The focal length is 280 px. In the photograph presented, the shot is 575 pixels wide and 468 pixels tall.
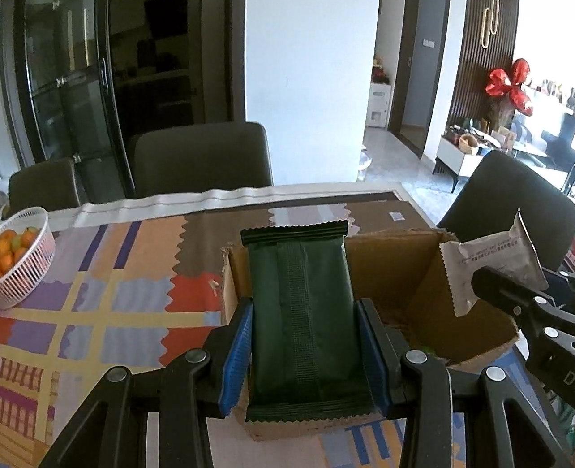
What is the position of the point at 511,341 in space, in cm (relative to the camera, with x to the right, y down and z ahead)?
(17.6, 8.6, 15.1)

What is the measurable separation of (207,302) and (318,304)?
29.6 centimetres

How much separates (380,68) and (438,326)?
12.307 feet

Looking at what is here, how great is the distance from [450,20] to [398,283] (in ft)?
8.729

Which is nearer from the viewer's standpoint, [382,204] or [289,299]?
[289,299]

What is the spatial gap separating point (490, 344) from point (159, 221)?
571mm

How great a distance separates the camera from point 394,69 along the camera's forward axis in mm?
2798

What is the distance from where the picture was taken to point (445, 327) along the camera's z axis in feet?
0.868

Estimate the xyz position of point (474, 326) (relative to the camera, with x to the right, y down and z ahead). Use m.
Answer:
(0.184, 0.093, 0.217)

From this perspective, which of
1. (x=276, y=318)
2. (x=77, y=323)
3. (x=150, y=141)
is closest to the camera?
(x=276, y=318)

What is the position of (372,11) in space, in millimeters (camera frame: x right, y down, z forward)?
(368, -1017, 909)

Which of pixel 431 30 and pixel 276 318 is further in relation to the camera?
pixel 431 30

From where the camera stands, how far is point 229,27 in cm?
94.3

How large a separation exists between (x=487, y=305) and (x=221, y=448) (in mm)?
302

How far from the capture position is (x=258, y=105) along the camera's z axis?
1175 mm

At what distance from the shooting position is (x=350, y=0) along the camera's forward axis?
0.872m

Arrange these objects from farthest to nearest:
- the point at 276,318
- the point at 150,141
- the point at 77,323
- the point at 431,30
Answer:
the point at 431,30 → the point at 150,141 → the point at 77,323 → the point at 276,318

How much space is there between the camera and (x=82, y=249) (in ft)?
1.469

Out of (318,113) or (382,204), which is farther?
(318,113)

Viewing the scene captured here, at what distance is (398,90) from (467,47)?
4.555 feet

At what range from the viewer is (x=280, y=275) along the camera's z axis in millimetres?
120

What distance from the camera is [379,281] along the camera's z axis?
29.5cm

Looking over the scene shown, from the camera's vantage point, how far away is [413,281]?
0.306 m
